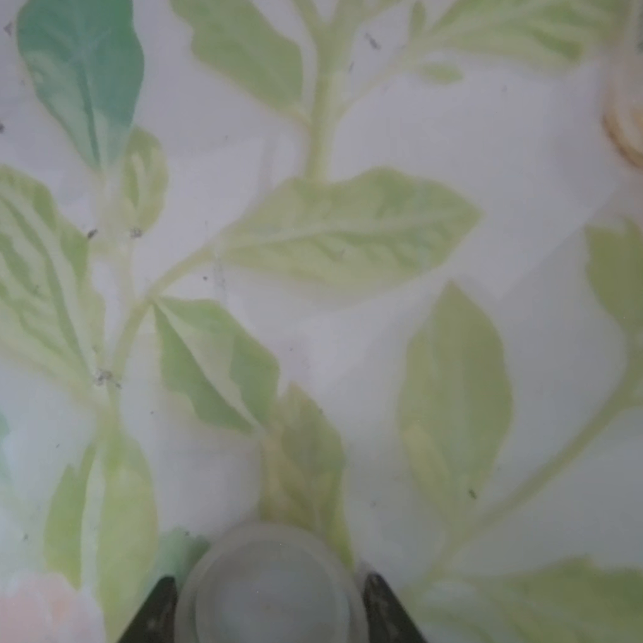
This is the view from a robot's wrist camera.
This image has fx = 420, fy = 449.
1. fingers to the white bottle cap at pixel 268,616 how far
0.4 centimetres.
